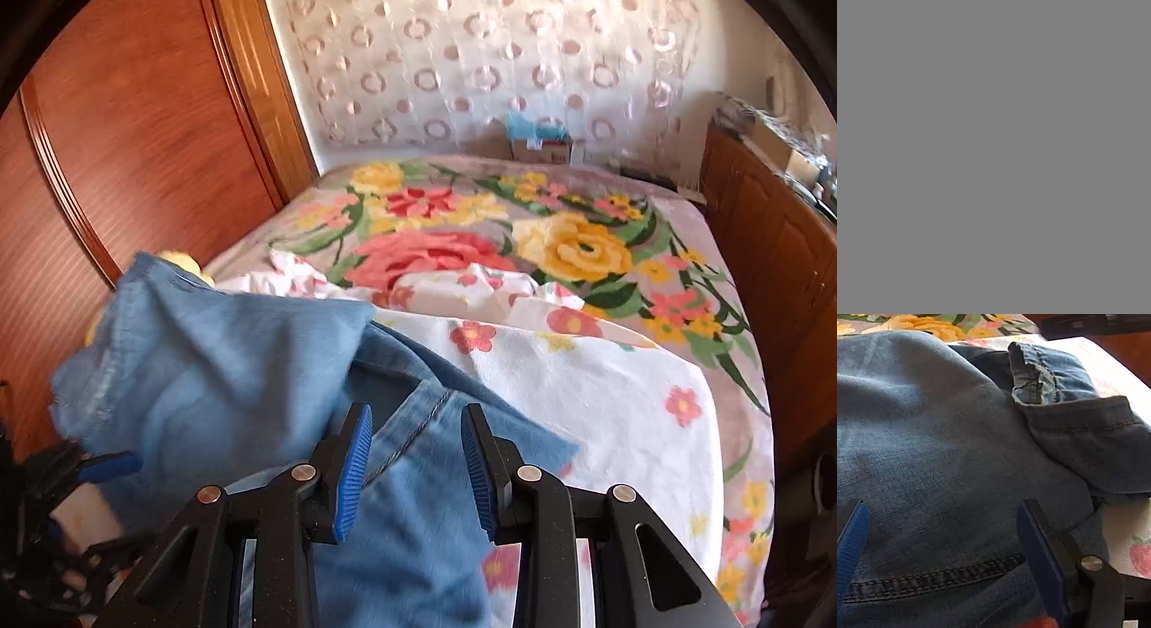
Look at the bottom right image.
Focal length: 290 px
Between pixel <877, 404> and pixel <946, 569>, what's closest to the camera? Tell me briefly.
Answer:
Between pixel <877, 404> and pixel <946, 569>, the lens is nearest to pixel <946, 569>.
I'm trying to tell which is farther from the camera, pixel <989, 605> or pixel <1139, 485>. Tell me briefly.
Answer:
Between pixel <989, 605> and pixel <1139, 485>, the one lying at greater depth is pixel <1139, 485>.
Range to pixel <1065, 470>? Measure in metres. Tell me briefly.
Answer:
Relative to the camera, pixel <1065, 470> sits at a depth of 0.177 metres.
Pixel <933, 403> — depth? Measure in metres. Tell me briefly.
Answer:
Seen from the camera, pixel <933, 403> lies at a depth of 0.192 metres.
For this image, determine the depth of pixel <1105, 476>. Measure in metres. Tell me briefly.
Answer:
In camera coordinates, pixel <1105, 476> has a depth of 0.176 metres.
